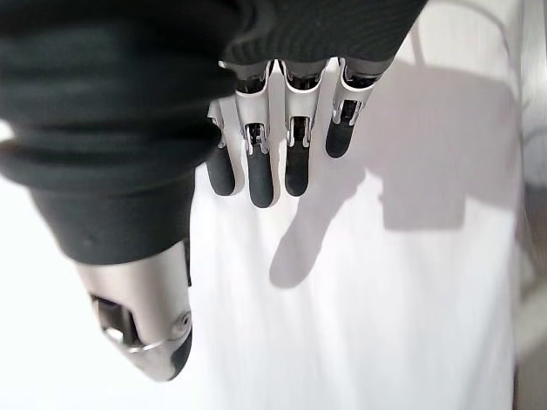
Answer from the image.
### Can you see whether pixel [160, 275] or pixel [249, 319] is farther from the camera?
pixel [249, 319]

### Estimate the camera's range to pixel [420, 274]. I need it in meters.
0.204

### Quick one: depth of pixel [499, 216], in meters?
0.222

